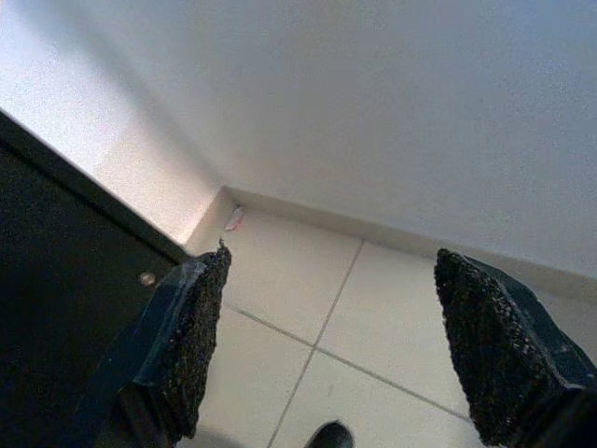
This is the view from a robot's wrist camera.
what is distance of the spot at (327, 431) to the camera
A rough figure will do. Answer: Somewhere near 68 cm.
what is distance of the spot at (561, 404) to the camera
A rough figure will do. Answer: Somewhere near 6 cm.
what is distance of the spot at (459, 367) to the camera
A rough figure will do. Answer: Somewhere near 10 cm.
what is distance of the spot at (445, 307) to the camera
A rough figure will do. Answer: Somewhere near 11 cm.
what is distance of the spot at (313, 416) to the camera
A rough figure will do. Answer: Somewhere near 73 cm.
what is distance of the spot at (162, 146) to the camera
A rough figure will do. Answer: Somewhere near 87 cm.
